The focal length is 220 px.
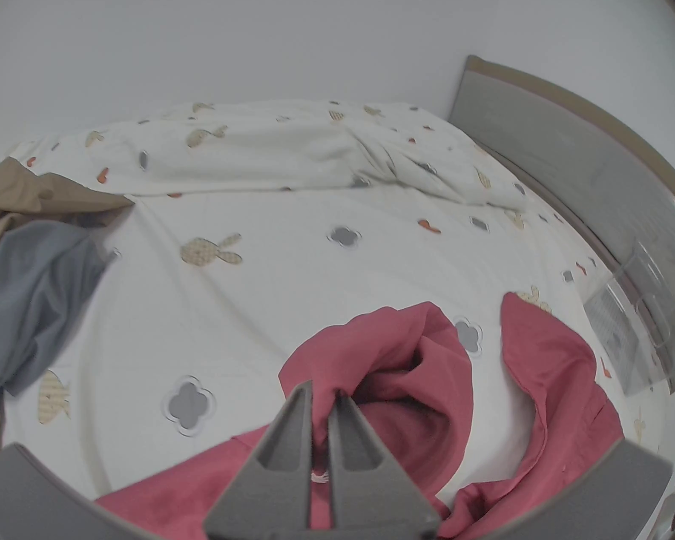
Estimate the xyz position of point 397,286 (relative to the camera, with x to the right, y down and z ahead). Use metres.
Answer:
(0.071, 0.020, 0.258)

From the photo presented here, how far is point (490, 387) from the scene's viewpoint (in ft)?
0.618

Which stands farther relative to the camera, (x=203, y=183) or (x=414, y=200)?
(x=414, y=200)

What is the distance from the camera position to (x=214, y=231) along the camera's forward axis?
0.276 meters

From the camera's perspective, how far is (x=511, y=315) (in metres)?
0.240

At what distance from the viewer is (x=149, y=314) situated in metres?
0.178

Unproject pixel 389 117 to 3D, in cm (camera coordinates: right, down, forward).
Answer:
(20.1, -55.2, 70.5)

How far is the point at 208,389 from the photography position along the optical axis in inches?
6.00

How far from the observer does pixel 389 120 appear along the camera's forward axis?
69.1 cm

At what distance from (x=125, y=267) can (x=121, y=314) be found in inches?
2.91

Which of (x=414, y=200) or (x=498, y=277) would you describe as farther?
(x=414, y=200)

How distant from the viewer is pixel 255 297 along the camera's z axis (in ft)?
0.722

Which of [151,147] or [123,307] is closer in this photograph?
[123,307]

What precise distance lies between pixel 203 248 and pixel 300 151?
241 mm

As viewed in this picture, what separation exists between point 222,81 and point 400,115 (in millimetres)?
640

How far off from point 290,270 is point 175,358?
0.152m

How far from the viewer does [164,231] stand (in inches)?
10.24

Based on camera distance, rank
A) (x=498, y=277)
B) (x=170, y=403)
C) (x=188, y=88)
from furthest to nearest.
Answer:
(x=188, y=88) → (x=498, y=277) → (x=170, y=403)

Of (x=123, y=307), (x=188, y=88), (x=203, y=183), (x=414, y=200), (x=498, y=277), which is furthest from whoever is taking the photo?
(x=188, y=88)

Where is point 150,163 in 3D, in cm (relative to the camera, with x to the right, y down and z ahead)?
(-37.9, -22.2, 33.0)

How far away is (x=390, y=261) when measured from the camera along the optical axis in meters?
0.284

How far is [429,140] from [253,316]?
0.669 metres

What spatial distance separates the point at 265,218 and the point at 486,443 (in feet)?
1.233
